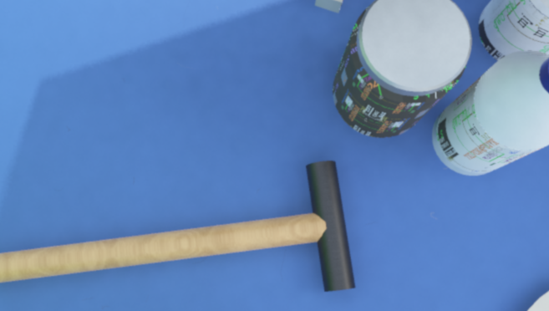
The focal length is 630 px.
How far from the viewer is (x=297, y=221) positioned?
53.9 centimetres

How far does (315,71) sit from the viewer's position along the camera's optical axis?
590 millimetres

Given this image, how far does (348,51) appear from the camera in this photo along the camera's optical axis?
48.1 centimetres

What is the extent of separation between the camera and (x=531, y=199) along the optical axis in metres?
0.572

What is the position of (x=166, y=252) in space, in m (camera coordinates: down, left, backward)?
(0.083, 0.092, -0.531)

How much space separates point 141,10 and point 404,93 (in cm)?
28.3

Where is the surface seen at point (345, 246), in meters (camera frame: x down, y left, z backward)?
(0.077, -0.060, -0.537)

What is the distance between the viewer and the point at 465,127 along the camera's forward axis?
0.493 meters

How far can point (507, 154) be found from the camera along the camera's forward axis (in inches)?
18.88

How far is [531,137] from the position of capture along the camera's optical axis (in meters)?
0.439

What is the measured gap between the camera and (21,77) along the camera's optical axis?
58.2 centimetres

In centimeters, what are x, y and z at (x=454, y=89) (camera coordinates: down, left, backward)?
(-6.1, -16.8, -59.0)

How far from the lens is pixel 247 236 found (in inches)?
21.02

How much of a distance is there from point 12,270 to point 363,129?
1.071 feet

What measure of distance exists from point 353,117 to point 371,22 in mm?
114
